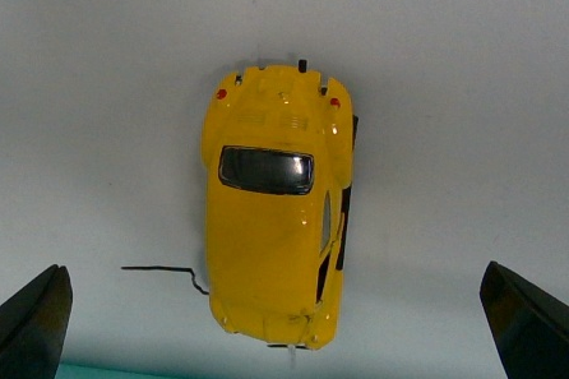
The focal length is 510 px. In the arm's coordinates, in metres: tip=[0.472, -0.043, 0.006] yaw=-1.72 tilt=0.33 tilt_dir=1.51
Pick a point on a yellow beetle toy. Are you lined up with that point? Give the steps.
Yellow beetle toy: pixel (276, 204)
Spot straight below the gripper: (305, 164)
Offset right in the image ~ -0.005 m
Offset up in the image ~ -0.011 m
Image right, in the arm's axes = (cos(yaw), sin(yaw)) = (cos(-1.72), sin(-1.72)) = (-0.149, -0.989)
Image up, in the arm's axes = (-sin(yaw), cos(yaw)) = (0.989, -0.149)
Move = offset right * image right + offset up * image up = -0.005 * (-0.149, -0.989) + (-0.011) * (0.989, -0.149) = (-0.010, 0.007) m
New position = tip + move = (0.472, -0.043) + (-0.010, 0.007) = (0.462, -0.036) m
Distance to move = sqrt((-0.010)**2 + 0.007**2) = 0.012 m
Lined up (within 0.02 m)? 0.012 < 0.02, so yes
